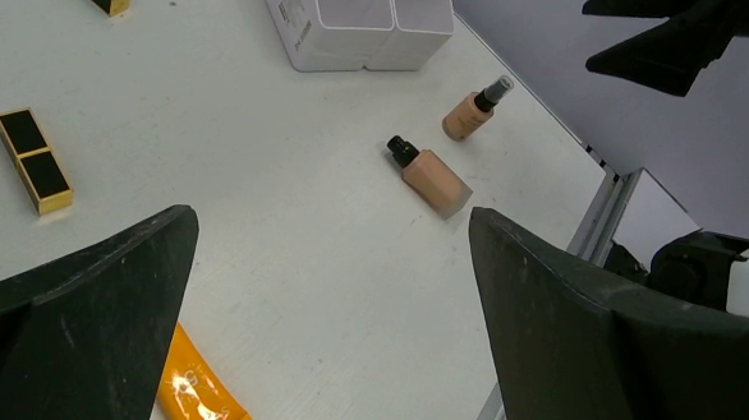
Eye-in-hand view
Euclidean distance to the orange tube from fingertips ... 24.0 cm.
